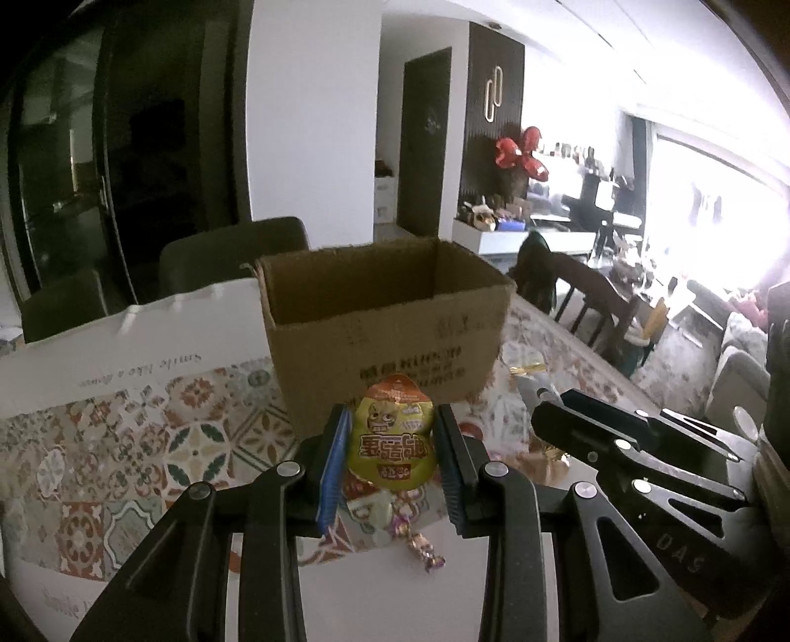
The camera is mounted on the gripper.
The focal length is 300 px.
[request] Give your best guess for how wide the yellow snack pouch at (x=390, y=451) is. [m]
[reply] 0.030 m
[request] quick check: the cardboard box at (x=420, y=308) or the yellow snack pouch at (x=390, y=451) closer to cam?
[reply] the yellow snack pouch
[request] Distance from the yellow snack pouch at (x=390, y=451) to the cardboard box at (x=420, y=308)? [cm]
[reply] 15.1 cm
